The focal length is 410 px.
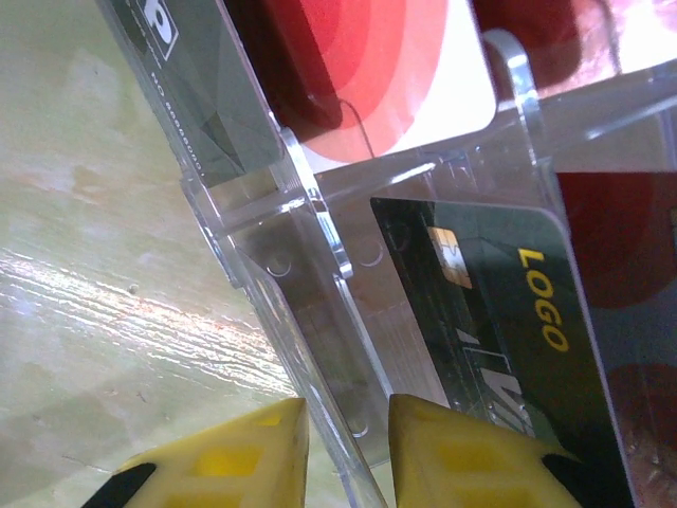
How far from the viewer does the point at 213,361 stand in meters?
0.13

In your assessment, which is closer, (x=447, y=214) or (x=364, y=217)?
(x=447, y=214)

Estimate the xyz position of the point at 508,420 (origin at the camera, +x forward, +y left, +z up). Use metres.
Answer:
(0.081, -0.033, -0.033)

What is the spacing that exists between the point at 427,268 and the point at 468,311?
13mm

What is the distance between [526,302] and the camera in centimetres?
6.1

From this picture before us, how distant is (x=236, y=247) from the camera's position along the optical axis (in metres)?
0.12

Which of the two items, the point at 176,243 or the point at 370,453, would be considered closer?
the point at 176,243

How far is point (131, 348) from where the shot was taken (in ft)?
0.41

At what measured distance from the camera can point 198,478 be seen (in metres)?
0.06

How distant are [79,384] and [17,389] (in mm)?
19

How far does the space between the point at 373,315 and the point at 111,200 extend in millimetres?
83

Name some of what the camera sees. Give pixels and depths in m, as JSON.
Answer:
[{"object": "credit cards", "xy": [497, 307], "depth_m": 0.068}]

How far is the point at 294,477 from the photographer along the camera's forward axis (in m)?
0.07

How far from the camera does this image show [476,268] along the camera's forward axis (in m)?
0.07

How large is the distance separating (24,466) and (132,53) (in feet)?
0.44

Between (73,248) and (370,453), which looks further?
(370,453)

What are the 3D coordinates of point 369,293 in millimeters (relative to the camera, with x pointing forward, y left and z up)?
(126, -9, -12)

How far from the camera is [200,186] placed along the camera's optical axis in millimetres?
113
